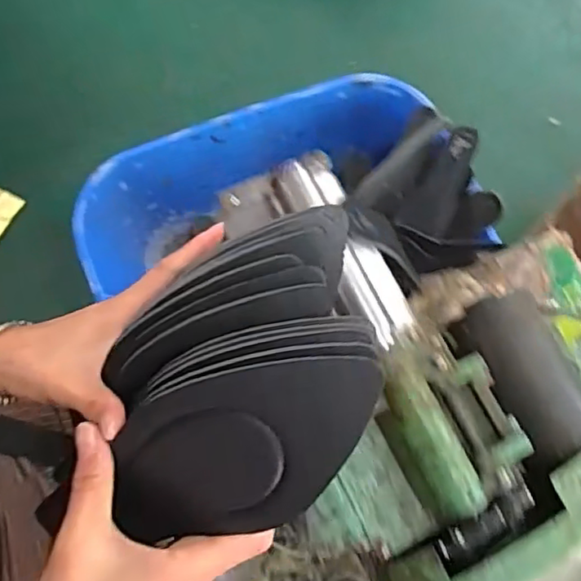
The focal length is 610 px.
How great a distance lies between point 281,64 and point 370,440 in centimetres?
150.3

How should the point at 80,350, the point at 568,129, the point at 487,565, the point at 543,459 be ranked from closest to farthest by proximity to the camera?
the point at 80,350 → the point at 487,565 → the point at 543,459 → the point at 568,129

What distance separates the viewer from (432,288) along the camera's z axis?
2.521 feet

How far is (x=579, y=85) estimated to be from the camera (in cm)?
161.2

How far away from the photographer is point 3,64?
161.5 cm

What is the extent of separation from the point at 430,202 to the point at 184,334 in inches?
26.44

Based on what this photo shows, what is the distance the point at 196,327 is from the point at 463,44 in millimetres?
1600

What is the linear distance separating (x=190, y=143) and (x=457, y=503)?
689 mm

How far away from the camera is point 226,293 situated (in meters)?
0.308

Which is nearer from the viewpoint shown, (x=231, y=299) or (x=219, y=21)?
(x=231, y=299)

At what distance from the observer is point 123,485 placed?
0.307 meters

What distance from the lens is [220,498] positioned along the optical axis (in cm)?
29.8

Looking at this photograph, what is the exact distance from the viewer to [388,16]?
5.578ft

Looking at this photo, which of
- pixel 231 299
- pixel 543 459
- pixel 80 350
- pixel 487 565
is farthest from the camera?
pixel 543 459

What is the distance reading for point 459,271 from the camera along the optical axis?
77.8 centimetres

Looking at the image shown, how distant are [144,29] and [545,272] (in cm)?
145.9

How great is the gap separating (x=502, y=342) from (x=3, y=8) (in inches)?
67.22

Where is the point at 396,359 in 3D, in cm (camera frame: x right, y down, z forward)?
(8.3, 5.4, 48.0)

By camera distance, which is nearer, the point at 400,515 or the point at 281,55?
the point at 400,515

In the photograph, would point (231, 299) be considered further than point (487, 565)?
No

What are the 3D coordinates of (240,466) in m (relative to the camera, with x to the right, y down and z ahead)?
(-0.024, 0.084, 0.291)

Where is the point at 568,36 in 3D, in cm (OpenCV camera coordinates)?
(74.9, -68.5, 164.0)

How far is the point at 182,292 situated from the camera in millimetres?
316
